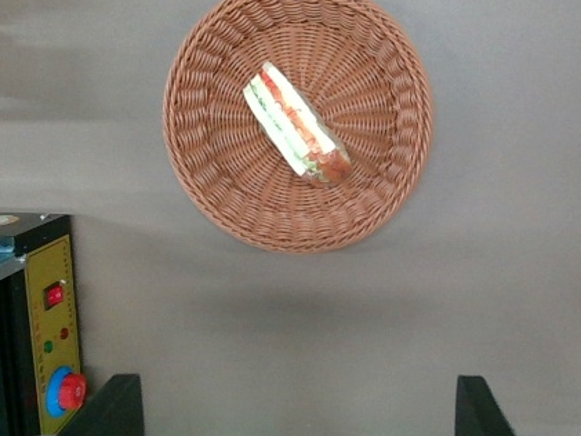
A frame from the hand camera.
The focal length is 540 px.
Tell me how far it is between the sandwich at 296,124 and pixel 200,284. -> About 26.4 cm.
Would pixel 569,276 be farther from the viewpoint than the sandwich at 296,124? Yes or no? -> Yes.
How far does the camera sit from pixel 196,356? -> About 71.3 cm.
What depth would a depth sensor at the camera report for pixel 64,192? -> About 68.4 cm.
